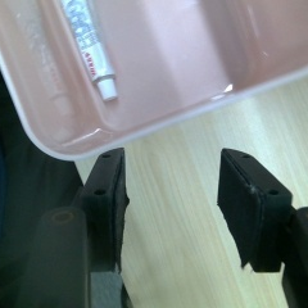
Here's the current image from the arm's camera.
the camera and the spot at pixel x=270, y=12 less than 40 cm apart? Yes.
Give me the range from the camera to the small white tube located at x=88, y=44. Maybe 23.7 cm.
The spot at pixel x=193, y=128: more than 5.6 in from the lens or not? Yes.
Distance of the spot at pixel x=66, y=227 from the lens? It's 6.6 cm away.
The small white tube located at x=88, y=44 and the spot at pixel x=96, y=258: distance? About 20.5 cm apart.
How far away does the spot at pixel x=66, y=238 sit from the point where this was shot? Its depth is about 6.2 cm.
